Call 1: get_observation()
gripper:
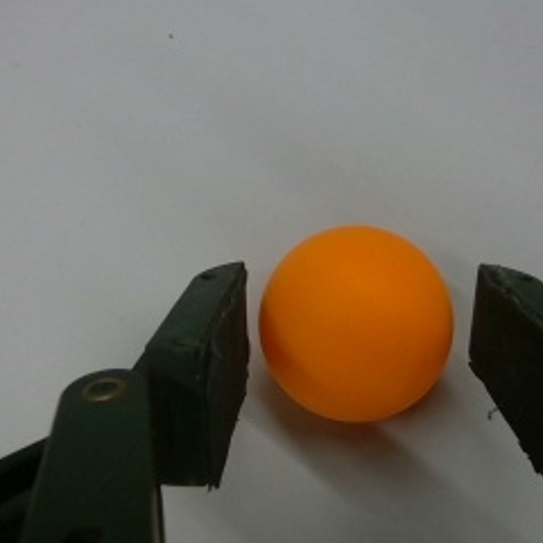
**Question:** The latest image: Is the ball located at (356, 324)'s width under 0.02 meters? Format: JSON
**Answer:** {"answer": false}

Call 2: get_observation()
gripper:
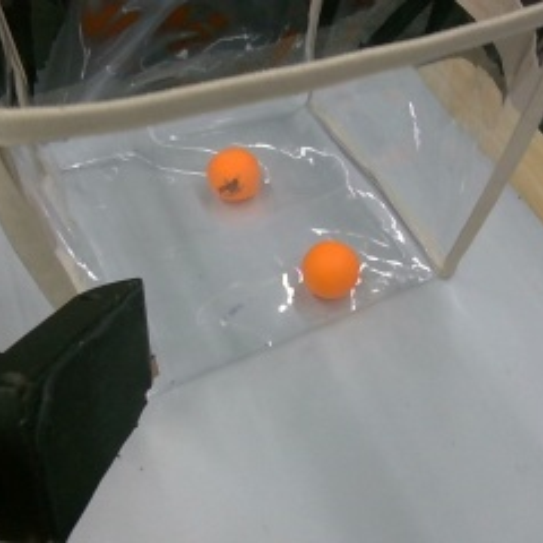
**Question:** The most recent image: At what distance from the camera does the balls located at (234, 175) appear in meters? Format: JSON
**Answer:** {"answer_m": 0.386}

